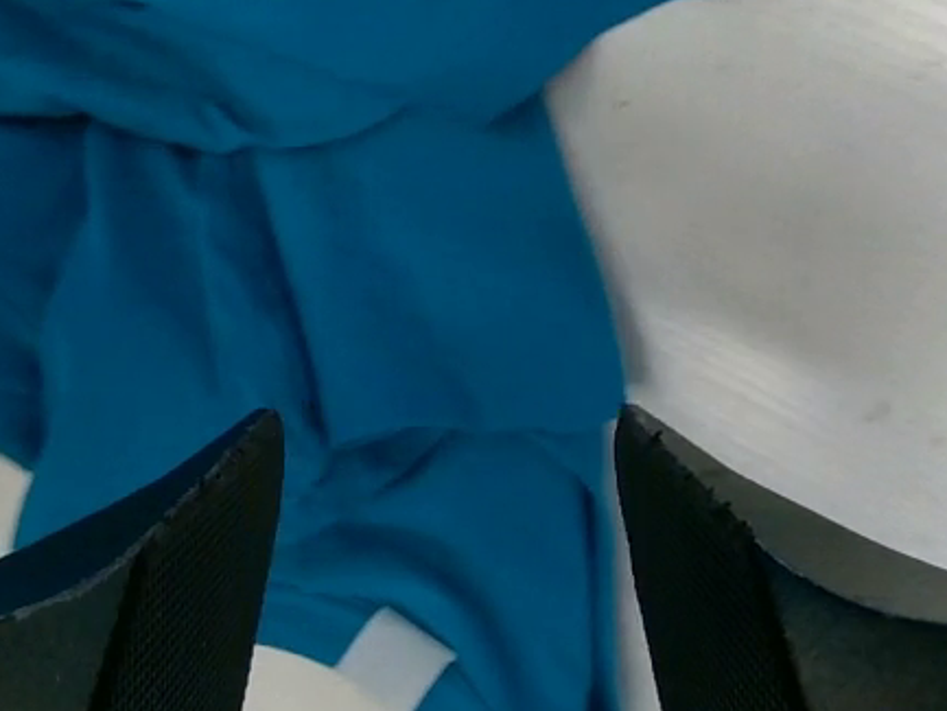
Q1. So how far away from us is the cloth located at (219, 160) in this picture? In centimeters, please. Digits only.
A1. 25.8

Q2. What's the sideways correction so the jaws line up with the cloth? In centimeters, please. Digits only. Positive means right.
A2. -7.1

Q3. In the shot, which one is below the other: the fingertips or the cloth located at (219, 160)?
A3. the fingertips

